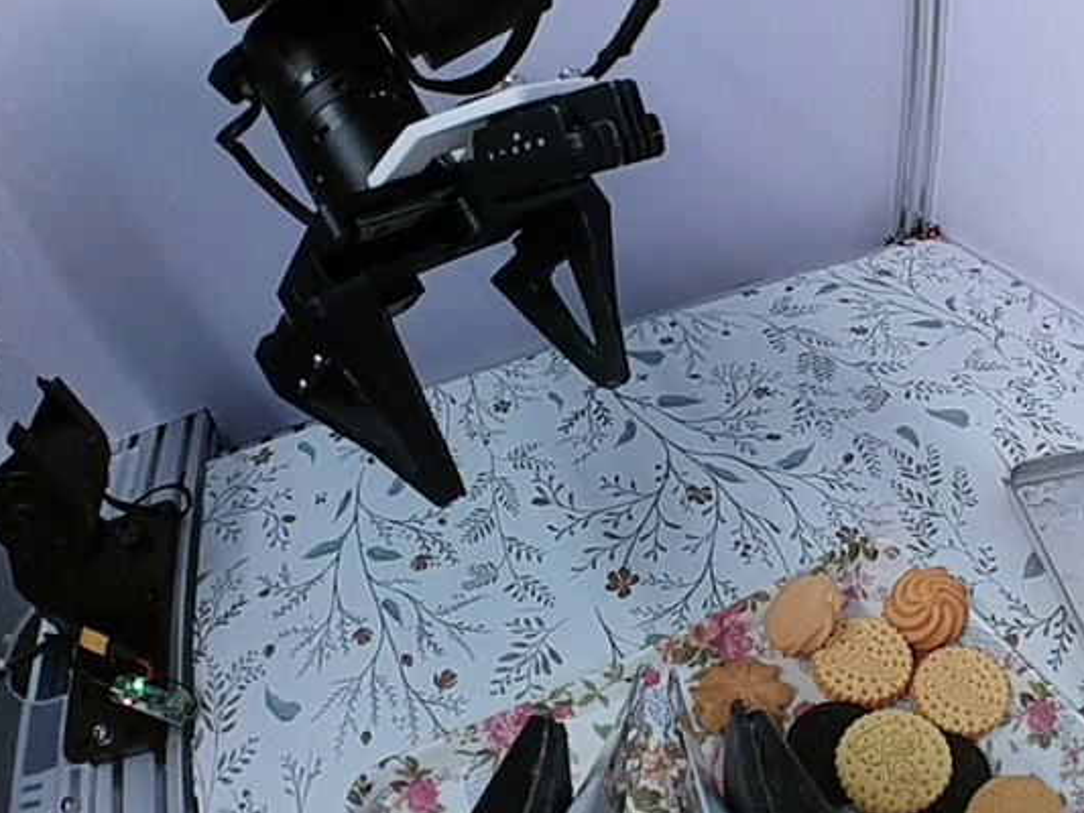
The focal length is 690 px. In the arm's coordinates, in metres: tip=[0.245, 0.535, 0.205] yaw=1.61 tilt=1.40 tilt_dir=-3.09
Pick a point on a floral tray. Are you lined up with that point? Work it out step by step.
Floral tray: pixel (407, 805)
Where the gripper would land, going straight down: below the image
Offset right in the image ~ -0.120 m
Offset up in the image ~ 0.058 m
Image right, in the arm's axes = (cos(yaw), sin(yaw)) = (cos(1.61), sin(1.61)) = (-0.039, 0.999)
Image up, in the arm's axes = (-sin(yaw), cos(yaw)) = (-0.999, -0.039)
Move = offset right * image right + offset up * image up = -0.120 * (-0.039, 0.999) + 0.058 * (-0.999, -0.039) = (-0.053, -0.122) m
Goal = tip + move = (0.245, 0.535) + (-0.053, -0.122) = (0.192, 0.413) m
Distance to move = sqrt((-0.053)**2 + (-0.122)**2) = 0.133 m
Lined up (within 0.02 m)? 0.133 >= 0.02, so no
